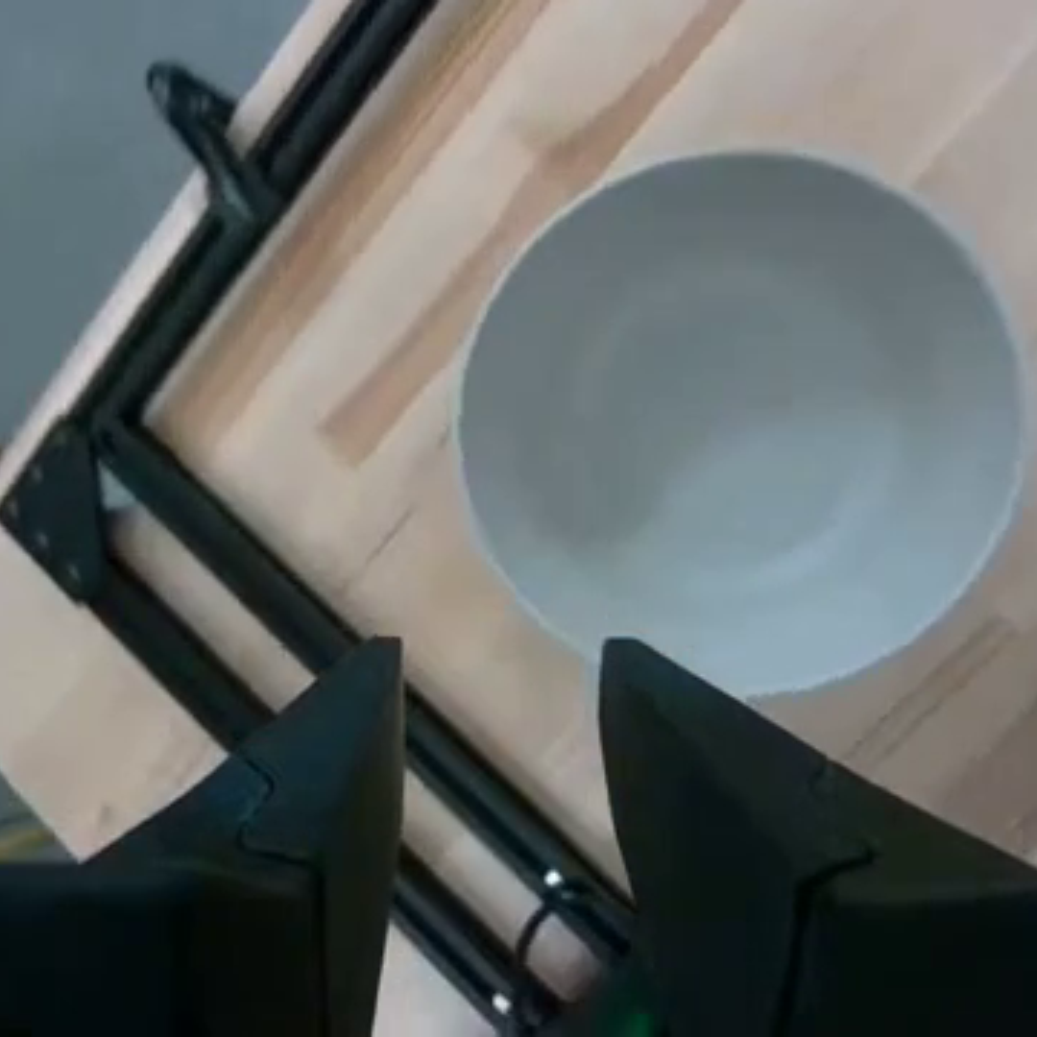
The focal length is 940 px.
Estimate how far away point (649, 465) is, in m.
0.363
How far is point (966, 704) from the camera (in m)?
0.337
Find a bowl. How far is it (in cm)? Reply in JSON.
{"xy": [741, 419], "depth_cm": 35.2}
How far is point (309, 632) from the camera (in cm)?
39.6
